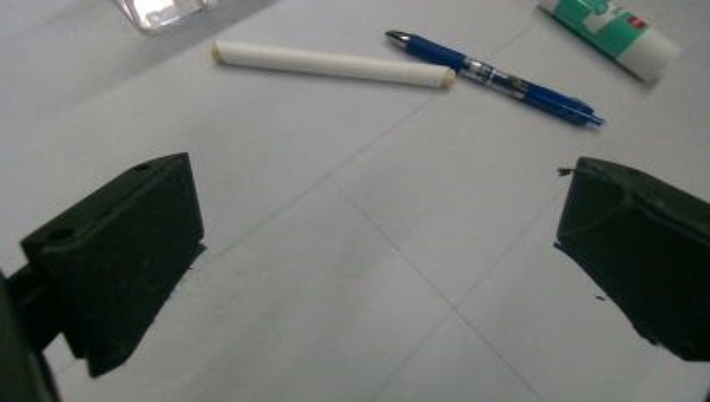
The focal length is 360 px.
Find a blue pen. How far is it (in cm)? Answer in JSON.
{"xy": [493, 77], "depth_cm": 22.8}
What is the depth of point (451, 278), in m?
0.179
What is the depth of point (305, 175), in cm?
19.4
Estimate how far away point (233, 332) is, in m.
0.158
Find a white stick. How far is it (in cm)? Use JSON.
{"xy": [334, 66], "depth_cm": 21.9}
